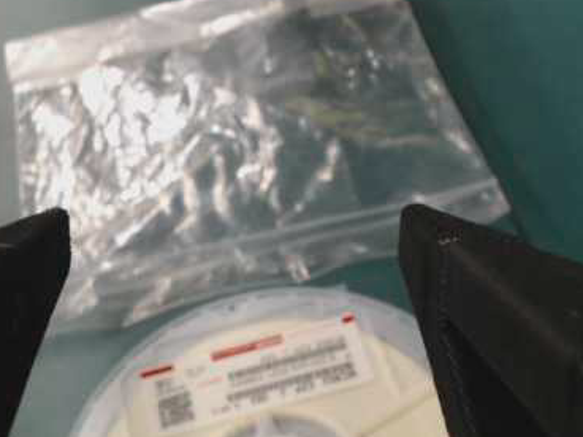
Question: From this vantage point, how far off is the spot at (106,371)? Measure in centimeters.
Answer: 44.3 cm

Question: How much distance separates the camera from the spot at (571,377)? Measure in centimeters.
Answer: 8.9 cm

Question: Estimate the camera's range to the spot at (574,181). Measure in centimeters.
Answer: 47.8 cm

Question: How much distance separates the camera from the spot at (537,404)? Measure in centimeters.
Answer: 9.9 cm

Question: what depth is the spot at (347,250) at
Measure in centimeters.
Answer: 46.7 cm

Question: Checking: how far is the spot at (528,146) from my camera right now? Measure in centimeters.
Answer: 49.5 cm

Question: How far would I have to move to get from the spot at (401,303) to the spot at (574,181) in a straight line? Measure in centimeters.
Answer: 10.2 cm

Question: Report the point-to-point distance between the spot at (528,146) and the spot at (571,377). Measure in centimeters.
Answer: 41.8 cm

